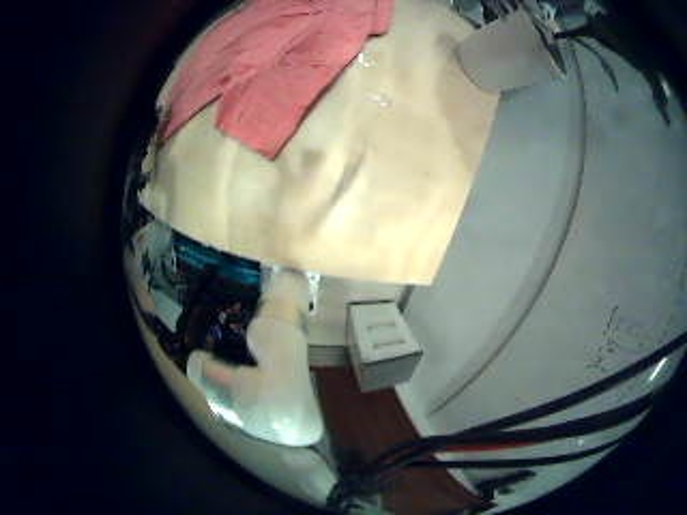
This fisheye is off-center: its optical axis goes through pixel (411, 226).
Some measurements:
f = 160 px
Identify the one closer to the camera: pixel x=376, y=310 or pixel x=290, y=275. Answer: pixel x=290, y=275
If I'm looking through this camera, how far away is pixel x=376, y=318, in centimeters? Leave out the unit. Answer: 107.8
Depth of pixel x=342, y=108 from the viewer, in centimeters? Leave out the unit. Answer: 22.1
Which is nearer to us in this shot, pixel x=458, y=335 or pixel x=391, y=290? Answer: pixel x=458, y=335
